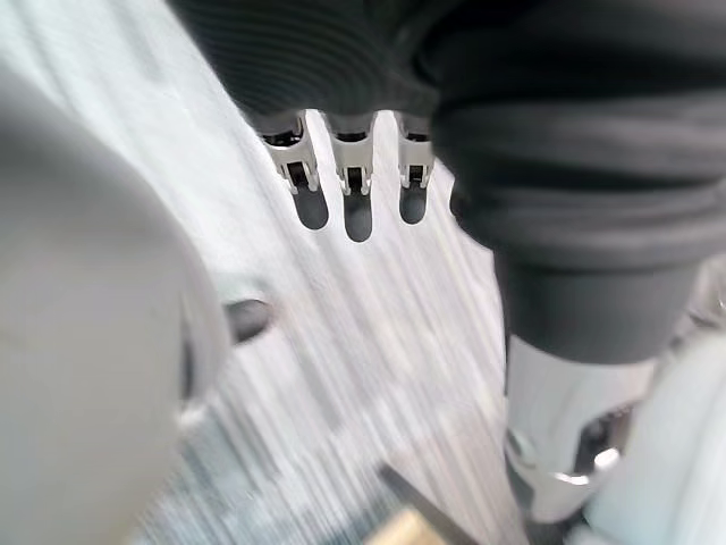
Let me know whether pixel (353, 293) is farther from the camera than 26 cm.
yes
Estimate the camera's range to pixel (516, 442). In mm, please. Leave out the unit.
70
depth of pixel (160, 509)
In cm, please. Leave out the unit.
46.9
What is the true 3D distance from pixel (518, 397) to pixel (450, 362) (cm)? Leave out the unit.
68.3
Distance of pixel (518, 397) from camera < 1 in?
no
